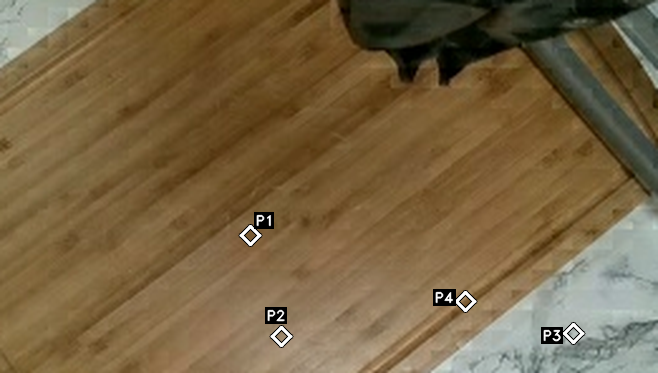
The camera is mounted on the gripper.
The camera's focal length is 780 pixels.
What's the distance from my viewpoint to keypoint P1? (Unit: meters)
approximately 0.448 m
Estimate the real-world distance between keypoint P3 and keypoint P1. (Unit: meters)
approximately 0.197 m
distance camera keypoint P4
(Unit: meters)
approximately 0.445 m
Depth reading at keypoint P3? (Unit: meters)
approximately 0.461 m
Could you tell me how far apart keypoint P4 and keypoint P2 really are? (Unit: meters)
approximately 0.106 m
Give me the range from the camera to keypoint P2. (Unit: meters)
approximately 0.440 m
